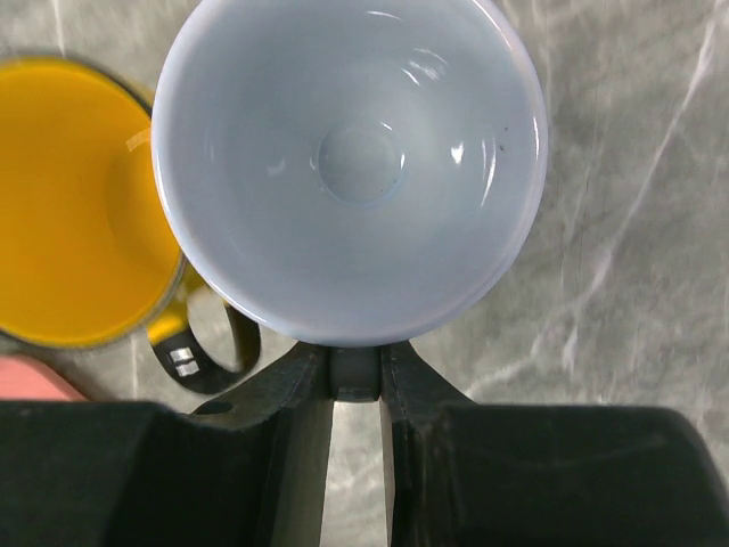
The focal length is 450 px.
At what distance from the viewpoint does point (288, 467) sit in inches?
2.62

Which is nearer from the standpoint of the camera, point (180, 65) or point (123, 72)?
point (180, 65)

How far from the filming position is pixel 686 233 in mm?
202

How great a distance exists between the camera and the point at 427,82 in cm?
11.2

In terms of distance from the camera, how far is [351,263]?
4.67 inches

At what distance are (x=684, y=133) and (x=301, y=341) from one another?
0.194 metres

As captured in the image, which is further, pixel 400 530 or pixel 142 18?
pixel 142 18

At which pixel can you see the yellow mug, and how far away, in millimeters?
[68, 205], 181 millimeters

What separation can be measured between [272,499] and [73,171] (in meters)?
0.174

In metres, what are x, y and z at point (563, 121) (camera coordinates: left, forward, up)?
(-0.085, 0.198, 0.067)

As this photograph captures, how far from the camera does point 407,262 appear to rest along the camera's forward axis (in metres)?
0.114

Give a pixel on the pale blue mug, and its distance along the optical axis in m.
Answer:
[353, 160], 0.133 m

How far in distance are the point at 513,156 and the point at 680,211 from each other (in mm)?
149

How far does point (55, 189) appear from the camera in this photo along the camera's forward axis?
17.3cm

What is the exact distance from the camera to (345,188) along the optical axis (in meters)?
0.135

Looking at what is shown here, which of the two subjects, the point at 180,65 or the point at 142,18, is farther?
the point at 142,18

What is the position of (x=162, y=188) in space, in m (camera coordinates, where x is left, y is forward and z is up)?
(0.047, 0.099, 0.018)

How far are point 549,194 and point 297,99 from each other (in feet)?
0.431

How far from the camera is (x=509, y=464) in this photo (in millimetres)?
31
